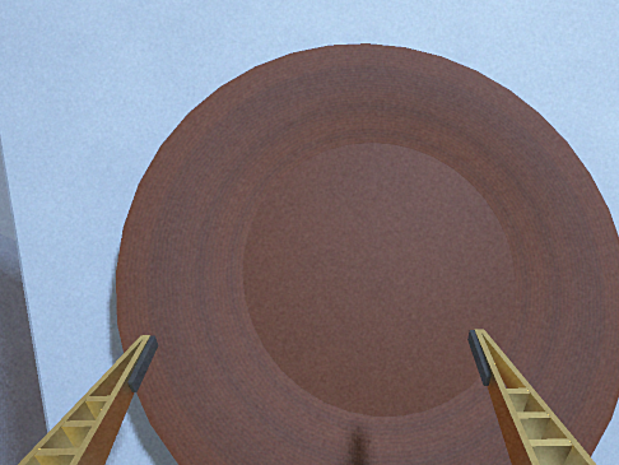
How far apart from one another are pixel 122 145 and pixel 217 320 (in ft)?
0.358

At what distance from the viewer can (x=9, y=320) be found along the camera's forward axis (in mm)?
816

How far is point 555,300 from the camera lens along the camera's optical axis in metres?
0.215

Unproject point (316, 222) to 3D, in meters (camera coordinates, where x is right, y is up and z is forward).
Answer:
(0.004, 0.005, 0.226)

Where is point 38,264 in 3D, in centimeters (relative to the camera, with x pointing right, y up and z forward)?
(-13.0, -1.6, 21.6)

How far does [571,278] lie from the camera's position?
21.6 centimetres

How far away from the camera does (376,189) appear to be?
0.234 meters

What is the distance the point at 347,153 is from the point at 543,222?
0.380 feet

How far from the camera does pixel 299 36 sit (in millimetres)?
265

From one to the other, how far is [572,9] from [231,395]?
332mm

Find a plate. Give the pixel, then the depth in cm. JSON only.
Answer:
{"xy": [367, 294], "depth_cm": 21.6}

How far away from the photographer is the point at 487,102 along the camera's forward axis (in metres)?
0.239

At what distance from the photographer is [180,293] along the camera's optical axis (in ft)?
0.663

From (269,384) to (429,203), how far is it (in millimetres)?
127

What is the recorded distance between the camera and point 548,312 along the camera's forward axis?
213 mm
